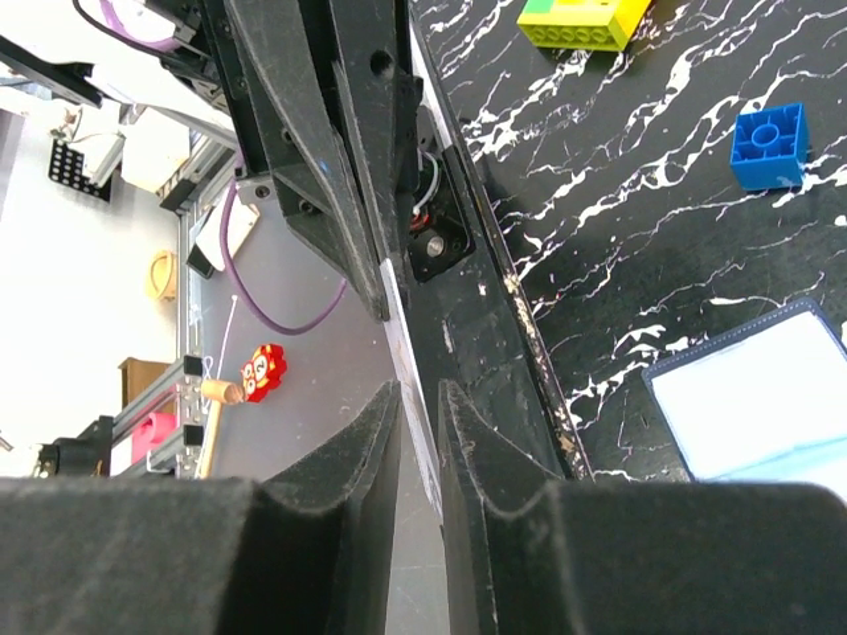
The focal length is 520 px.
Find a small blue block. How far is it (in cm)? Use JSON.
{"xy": [772, 138], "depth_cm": 29.6}
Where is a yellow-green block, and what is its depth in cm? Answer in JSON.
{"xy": [598, 25], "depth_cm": 40.0}
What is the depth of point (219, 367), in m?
0.742
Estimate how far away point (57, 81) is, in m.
0.419
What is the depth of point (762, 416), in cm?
28.8
